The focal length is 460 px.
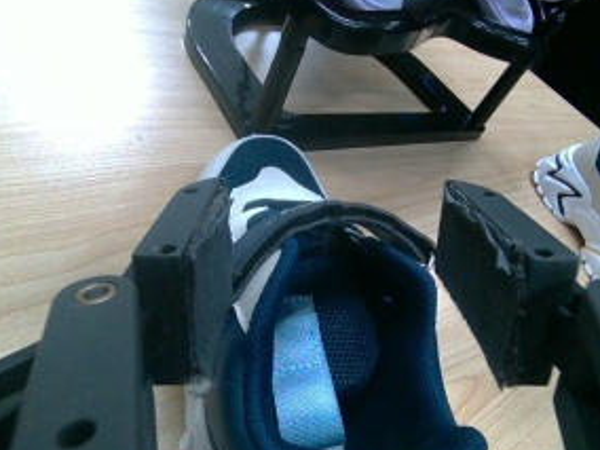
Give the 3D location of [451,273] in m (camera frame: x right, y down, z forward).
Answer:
(0.035, 0.011, 0.106)

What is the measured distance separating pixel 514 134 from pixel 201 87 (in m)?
0.347

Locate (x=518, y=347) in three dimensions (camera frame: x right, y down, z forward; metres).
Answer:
(0.039, 0.022, 0.081)

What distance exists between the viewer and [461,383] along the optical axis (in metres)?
0.246

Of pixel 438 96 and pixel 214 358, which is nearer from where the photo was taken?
pixel 214 358

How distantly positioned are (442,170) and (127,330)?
0.360 meters

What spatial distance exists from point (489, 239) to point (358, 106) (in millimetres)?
338

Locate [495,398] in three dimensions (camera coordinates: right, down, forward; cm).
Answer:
(10.6, 9.4, 24.7)

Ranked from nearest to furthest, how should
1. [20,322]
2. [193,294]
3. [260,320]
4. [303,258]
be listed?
[193,294], [260,320], [303,258], [20,322]

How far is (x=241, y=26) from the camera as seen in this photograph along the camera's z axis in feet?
1.380

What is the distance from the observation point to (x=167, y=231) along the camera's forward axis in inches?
3.34

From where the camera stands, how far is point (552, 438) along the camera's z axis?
24.4 centimetres

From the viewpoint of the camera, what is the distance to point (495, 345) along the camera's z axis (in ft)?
0.285

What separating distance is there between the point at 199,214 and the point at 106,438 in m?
0.049

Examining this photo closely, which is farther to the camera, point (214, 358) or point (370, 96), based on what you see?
point (370, 96)

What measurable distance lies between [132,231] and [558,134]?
0.521 m

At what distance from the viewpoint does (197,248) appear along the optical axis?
8.2 centimetres

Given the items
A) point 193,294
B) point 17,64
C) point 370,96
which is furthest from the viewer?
point 370,96

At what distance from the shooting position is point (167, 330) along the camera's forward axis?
0.080 meters

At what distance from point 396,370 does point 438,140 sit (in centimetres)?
30.9

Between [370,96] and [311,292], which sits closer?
[311,292]

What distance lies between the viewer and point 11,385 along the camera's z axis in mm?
68

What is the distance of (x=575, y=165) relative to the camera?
402 millimetres
